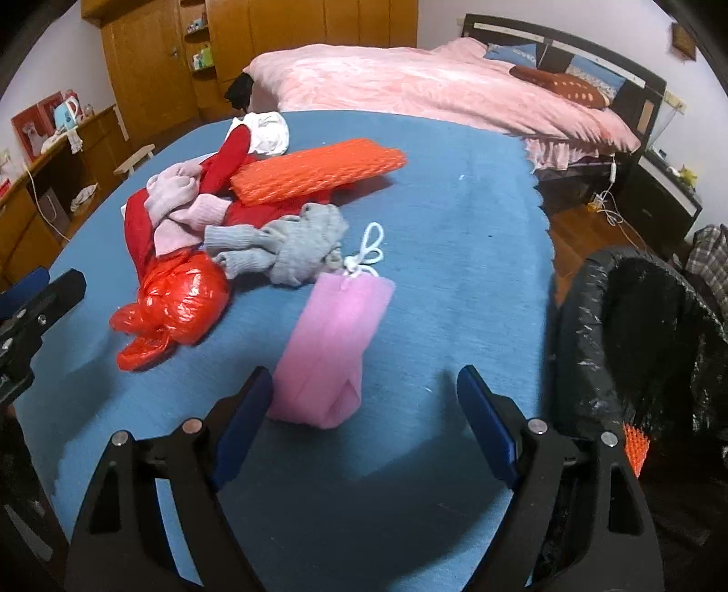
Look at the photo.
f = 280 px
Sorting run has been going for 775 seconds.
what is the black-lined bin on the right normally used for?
It's normally used for holding trash.
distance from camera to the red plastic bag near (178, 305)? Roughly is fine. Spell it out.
twelve centimetres
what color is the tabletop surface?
The tabletop surface is blue.
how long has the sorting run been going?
It has been going for 775 seconds.
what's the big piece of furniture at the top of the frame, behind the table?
It's a bed with a dark headboard.
